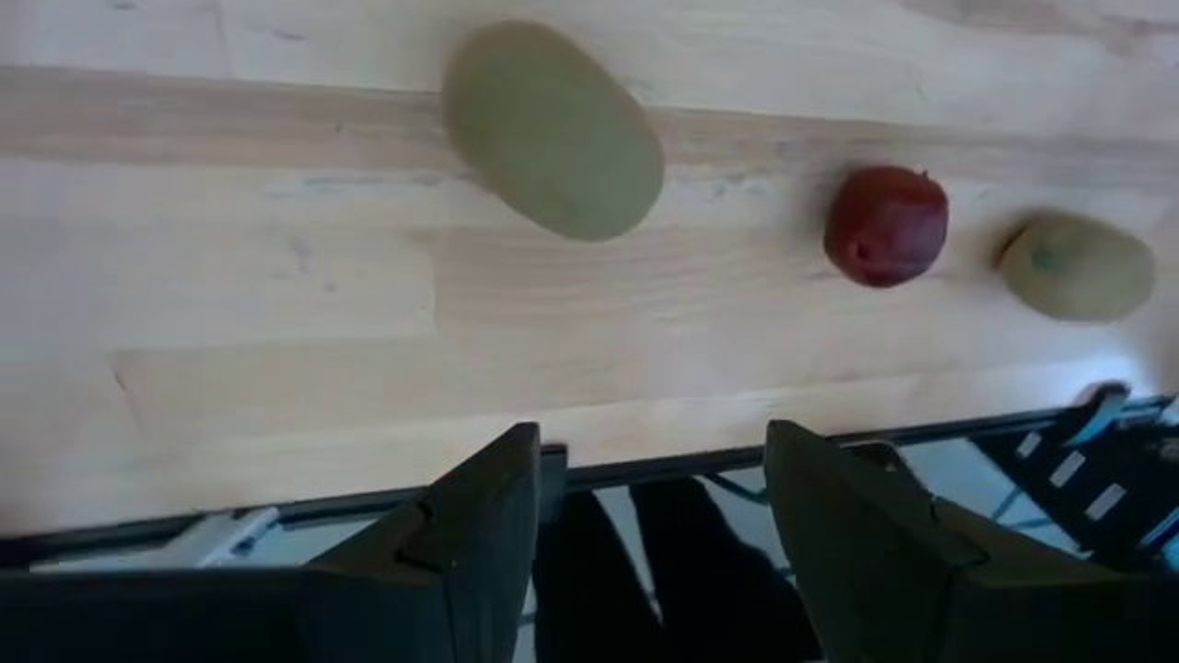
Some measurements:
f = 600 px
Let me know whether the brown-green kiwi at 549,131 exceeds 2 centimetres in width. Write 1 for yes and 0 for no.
1
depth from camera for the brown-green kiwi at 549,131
Approximately 15.8 centimetres
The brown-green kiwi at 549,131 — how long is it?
Approximately 7.0 centimetres
